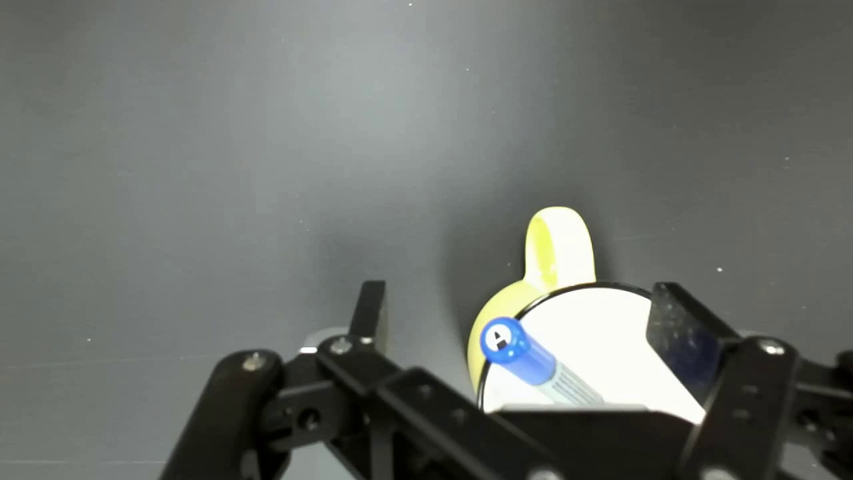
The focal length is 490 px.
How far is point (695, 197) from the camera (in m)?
0.285
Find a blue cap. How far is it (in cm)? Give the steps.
Pixel: (510, 349)
Edge pixels: (503, 366), (531, 338)
Span in pixels = sqrt((531 - 503)^2 + (366 - 338)^2) = 40 px
Real span: about 1.5 cm
Distance from the camera = focal length * real span / span in pixels = 490 * 1.5 / 40 = 18.4 cm
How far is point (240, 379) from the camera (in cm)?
10.1
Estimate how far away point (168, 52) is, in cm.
27.4
